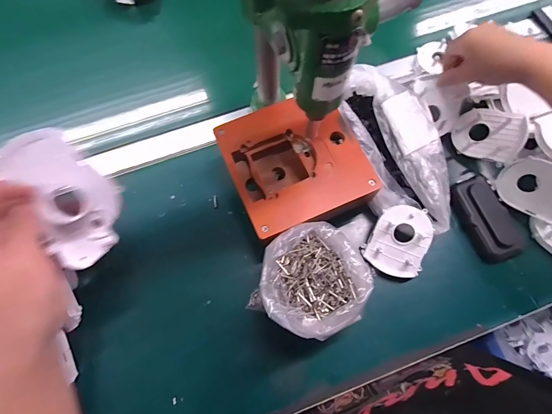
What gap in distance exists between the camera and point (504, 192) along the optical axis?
1.358ft

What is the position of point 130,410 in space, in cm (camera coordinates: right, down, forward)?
(-15.6, 21.7, 34.4)

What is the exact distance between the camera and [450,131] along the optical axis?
438mm

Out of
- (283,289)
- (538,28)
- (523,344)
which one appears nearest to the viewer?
(283,289)

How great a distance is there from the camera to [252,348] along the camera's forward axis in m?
0.382

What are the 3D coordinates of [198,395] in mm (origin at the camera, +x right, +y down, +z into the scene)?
(-87, 211, 361)

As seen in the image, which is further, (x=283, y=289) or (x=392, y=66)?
(x=392, y=66)

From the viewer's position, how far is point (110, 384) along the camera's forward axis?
35.2 cm

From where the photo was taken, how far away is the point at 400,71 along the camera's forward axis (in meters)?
0.504

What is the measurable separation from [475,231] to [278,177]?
10.06 inches

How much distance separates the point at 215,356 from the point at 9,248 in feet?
0.795

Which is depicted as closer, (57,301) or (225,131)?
(57,301)

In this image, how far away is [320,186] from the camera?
1.199 ft

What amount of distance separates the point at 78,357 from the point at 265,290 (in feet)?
0.768

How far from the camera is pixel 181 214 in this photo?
0.420 metres

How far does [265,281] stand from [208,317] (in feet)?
0.395

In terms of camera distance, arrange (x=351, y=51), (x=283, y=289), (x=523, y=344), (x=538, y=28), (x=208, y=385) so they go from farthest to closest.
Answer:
(x=523, y=344)
(x=538, y=28)
(x=208, y=385)
(x=283, y=289)
(x=351, y=51)

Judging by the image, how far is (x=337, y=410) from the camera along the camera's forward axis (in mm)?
330

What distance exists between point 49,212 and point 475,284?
448mm

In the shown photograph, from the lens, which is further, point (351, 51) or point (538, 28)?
point (538, 28)

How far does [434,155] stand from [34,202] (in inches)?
16.57

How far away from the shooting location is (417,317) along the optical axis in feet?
1.303

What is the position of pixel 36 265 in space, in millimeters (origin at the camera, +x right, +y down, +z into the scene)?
(-172, 42, 230)
